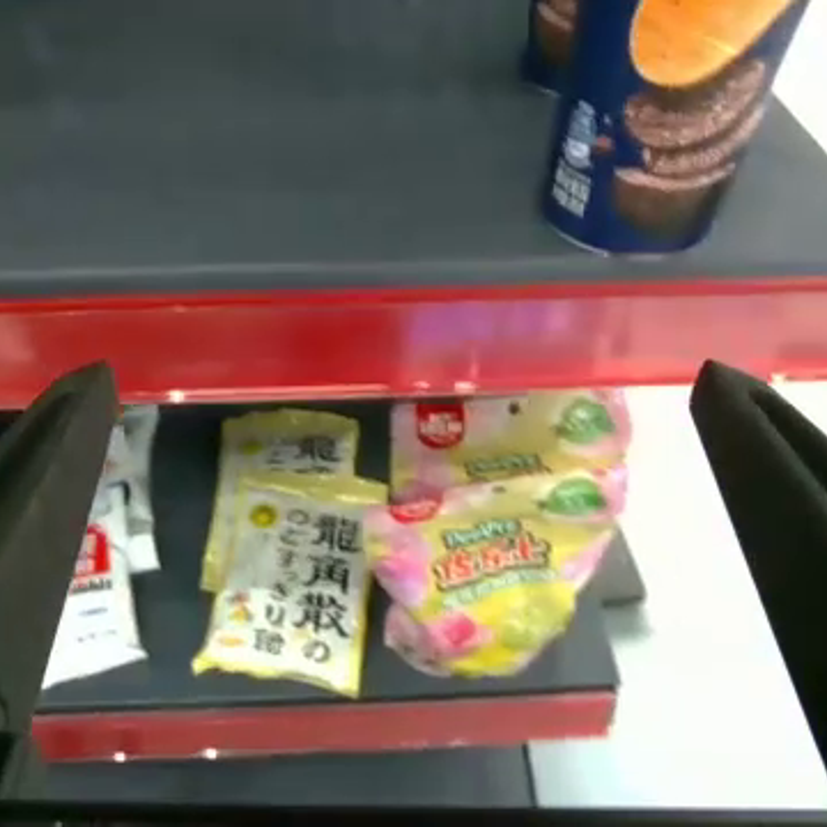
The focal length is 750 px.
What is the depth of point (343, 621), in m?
0.631
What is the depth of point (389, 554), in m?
0.525
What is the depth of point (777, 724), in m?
1.138
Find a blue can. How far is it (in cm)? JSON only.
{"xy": [662, 102], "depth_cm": 23.4}
